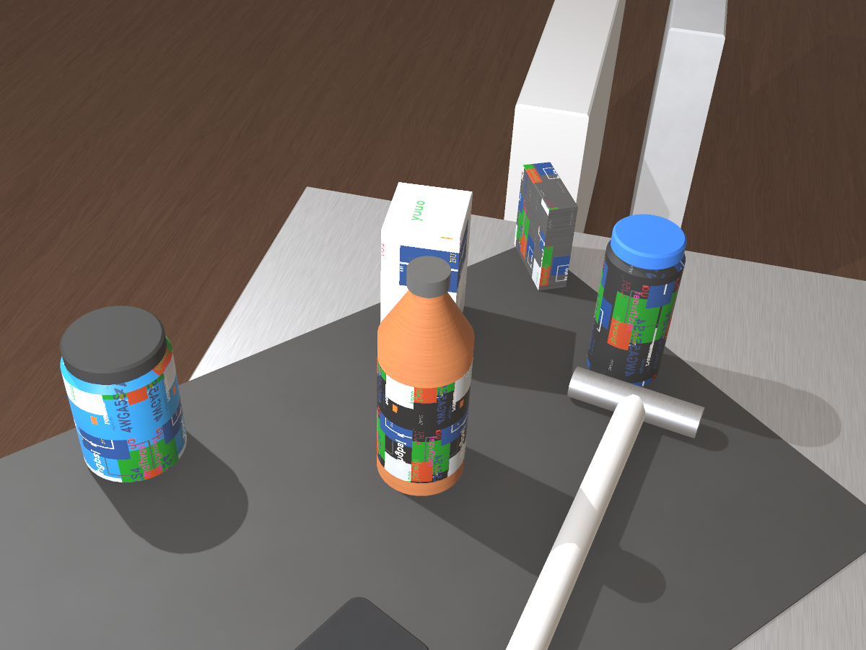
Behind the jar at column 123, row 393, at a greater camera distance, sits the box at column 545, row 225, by 22 cm.
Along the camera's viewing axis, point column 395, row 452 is 79 cm out.
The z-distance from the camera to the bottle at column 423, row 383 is 73 cm.
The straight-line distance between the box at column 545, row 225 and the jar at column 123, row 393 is 41 cm.
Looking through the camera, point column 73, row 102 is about 299 cm away.
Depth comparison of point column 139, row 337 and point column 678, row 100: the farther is point column 678, row 100.
